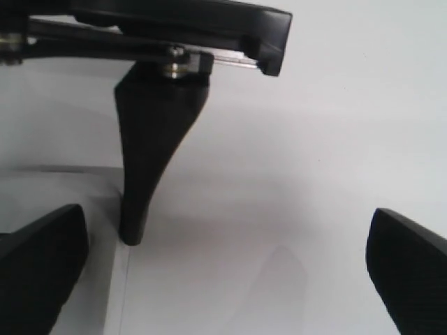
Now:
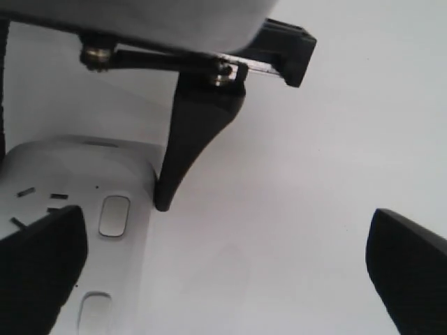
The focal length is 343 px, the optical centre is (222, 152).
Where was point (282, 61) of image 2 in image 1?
[254, 46]
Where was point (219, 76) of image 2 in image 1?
[175, 65]
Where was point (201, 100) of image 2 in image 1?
[152, 95]
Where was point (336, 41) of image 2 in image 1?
[326, 41]
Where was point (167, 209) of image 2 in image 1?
[138, 242]
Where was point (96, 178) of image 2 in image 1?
[48, 210]
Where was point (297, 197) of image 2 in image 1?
[298, 216]
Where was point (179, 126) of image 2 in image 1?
[132, 133]
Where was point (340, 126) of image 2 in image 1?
[340, 132]
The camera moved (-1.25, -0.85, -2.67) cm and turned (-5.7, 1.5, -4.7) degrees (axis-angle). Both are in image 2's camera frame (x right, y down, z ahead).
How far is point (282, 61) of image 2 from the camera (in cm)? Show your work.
Same point in image 1: (254, 46)
Lens distortion: small
Without the rotation = (254, 46) rotated by (5.7, -1.5, 4.7) degrees = (256, 10)
Shift in y = 10 − 61 = -51 px
Pixels from centre = 10 − 152 = -142 px
Depth = (focal length × move down − pixels from centre × move ahead) ÷ shift = (343 × (-0.85) − (-142) × (-2.67)) ÷ (-51) = (-291.55 − 379.14) ÷ (-51) = -670.69 ÷ (-51) = 13.2 cm
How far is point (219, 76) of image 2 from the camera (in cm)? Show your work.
Same point in image 1: (175, 65)
Lens distortion: small
Without the rotation = (175, 65) rotated by (5.7, -1.5, 4.7) degrees = (173, 23)
Shift in y = 23 − 76 = -53 px
Pixels from centre = 23 − 152 = -129 px
Depth = (focal length × move down − pixels from centre × move ahead) ÷ shift = (343 × (-0.85) − (-129) × (-2.67)) ÷ (-53) = (-291.55 − 344.43) ÷ (-53) = -635.98 ÷ (-53) = 12.0 cm
